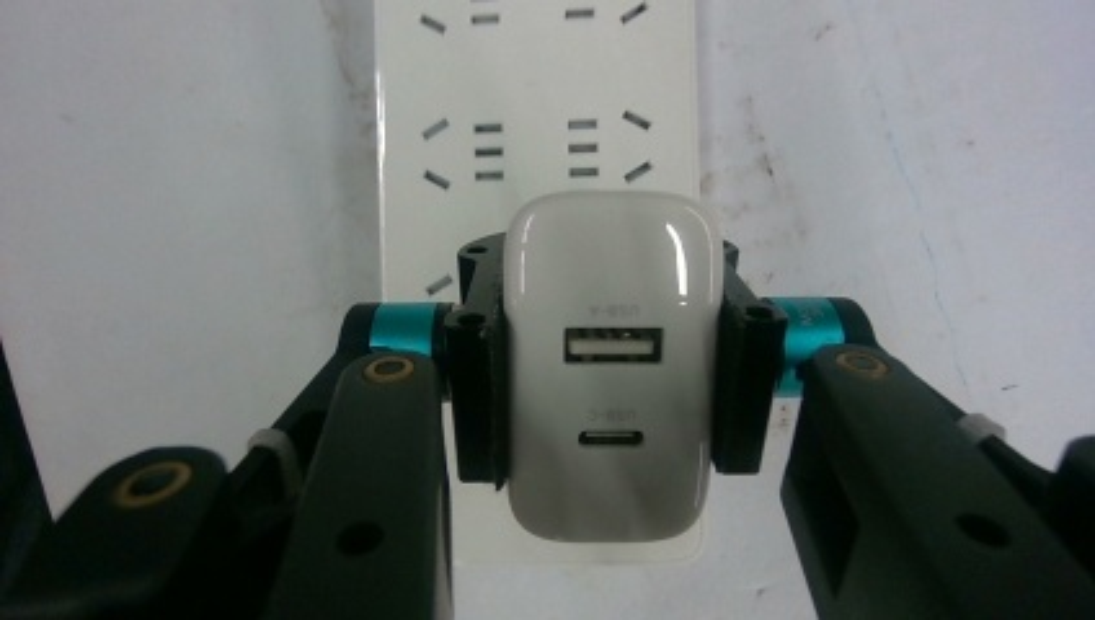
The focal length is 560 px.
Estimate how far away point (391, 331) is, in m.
0.086
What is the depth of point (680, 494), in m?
0.094
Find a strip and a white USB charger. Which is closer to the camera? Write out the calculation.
Strip: at (535, 107), depth ~ 14.8 cm
White USB charger: at (613, 370), depth ~ 9.2 cm
Depths: 9.2 < 14.8
Closer to the camera: white USB charger
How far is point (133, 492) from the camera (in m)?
0.055
